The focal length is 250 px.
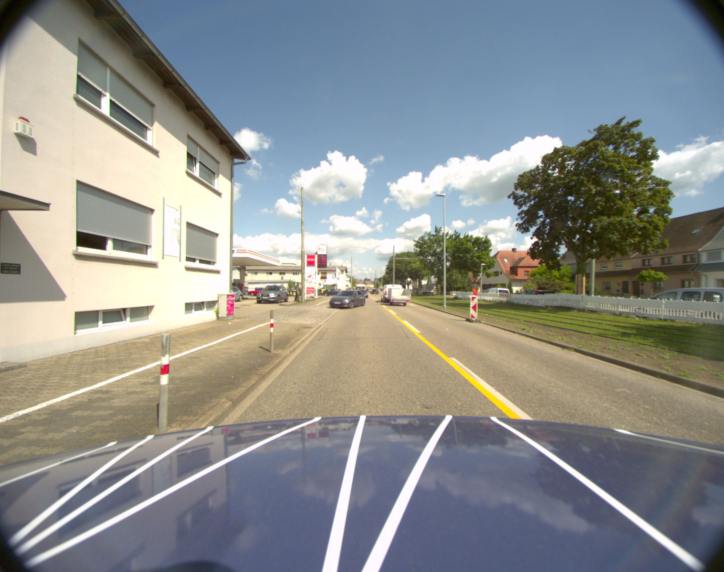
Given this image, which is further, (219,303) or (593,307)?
(593,307)

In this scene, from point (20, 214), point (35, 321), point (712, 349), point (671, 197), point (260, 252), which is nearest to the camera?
point (20, 214)

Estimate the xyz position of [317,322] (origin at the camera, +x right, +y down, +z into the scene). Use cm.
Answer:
(-217, 160, 1205)

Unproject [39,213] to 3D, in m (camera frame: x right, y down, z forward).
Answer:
(-5.17, -1.20, 4.06)

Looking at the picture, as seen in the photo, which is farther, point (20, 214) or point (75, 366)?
point (75, 366)

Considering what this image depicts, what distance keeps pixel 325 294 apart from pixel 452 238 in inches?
1105

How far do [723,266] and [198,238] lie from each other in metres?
41.4

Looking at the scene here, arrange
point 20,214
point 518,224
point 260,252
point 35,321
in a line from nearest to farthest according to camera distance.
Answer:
point 20,214 < point 35,321 < point 518,224 < point 260,252

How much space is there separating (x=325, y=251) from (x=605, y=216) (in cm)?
2830

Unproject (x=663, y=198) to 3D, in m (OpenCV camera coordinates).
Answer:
(18.49, -5.58, 15.66)

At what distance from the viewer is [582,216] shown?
18777 mm

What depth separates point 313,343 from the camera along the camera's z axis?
25.1ft

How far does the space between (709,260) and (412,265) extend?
47.7 metres

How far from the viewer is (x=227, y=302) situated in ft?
34.3

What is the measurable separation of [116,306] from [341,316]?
10.0m

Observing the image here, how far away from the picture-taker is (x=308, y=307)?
20237 mm

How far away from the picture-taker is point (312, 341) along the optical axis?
8024mm

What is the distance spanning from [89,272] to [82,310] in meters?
0.84

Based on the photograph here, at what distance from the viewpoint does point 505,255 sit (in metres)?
55.4

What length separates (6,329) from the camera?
14.0 ft

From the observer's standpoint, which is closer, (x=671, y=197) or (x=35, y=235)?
(x=35, y=235)

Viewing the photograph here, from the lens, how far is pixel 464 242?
3507 cm

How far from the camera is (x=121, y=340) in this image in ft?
20.6
